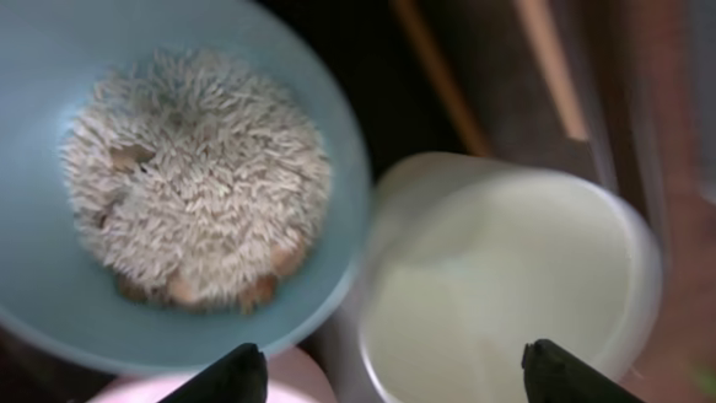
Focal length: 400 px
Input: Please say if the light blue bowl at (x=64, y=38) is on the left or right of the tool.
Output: Left
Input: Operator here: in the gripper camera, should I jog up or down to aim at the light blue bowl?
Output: Up
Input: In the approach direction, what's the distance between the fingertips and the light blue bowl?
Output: 2.6 inches
